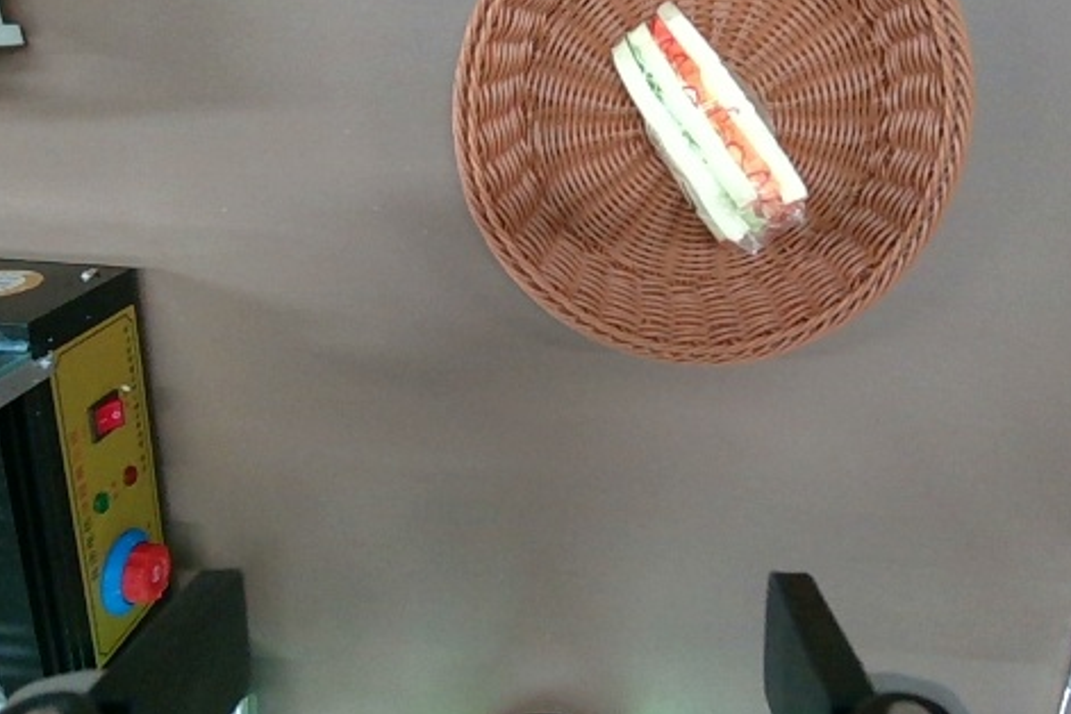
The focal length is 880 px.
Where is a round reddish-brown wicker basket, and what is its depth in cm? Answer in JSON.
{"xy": [530, 19], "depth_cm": 51.8}
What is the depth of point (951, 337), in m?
0.590
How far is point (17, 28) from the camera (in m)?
0.555
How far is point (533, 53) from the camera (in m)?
0.535
